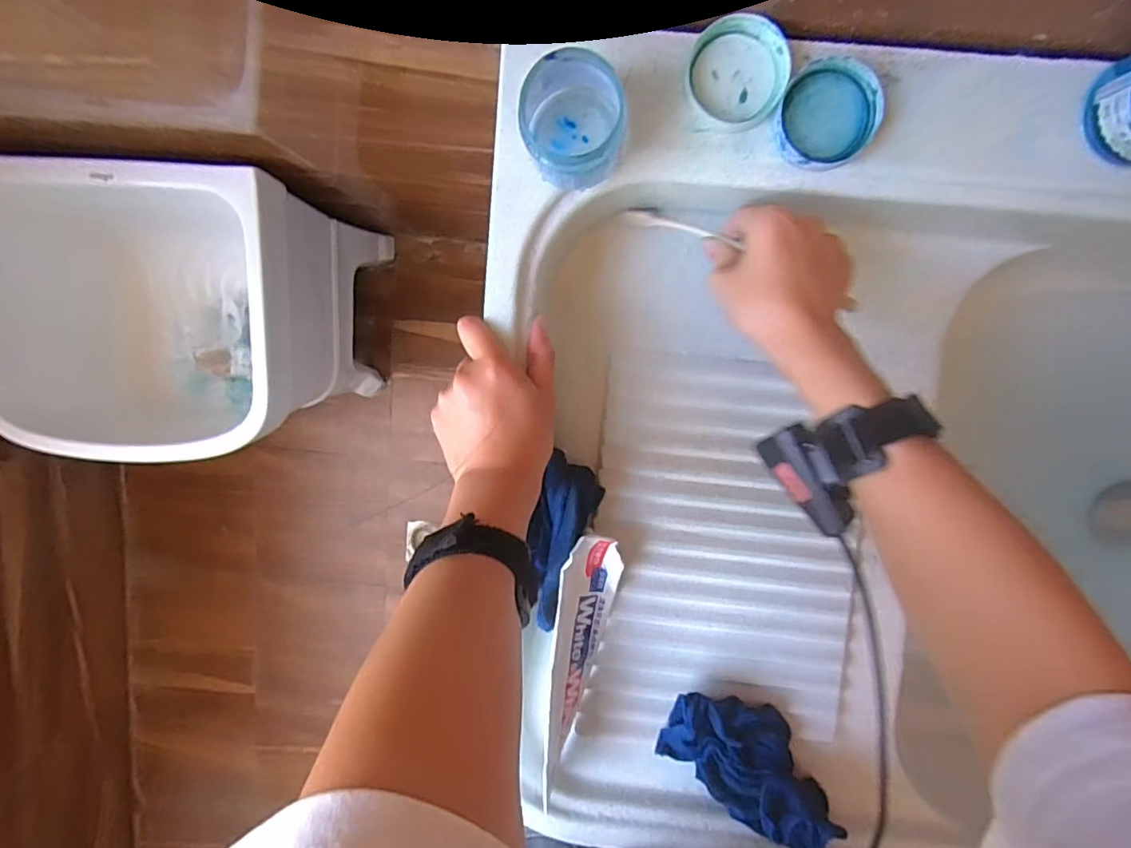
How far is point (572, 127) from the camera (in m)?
0.28
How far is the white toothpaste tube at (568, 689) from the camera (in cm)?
39.8
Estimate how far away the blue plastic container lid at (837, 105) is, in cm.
31.2
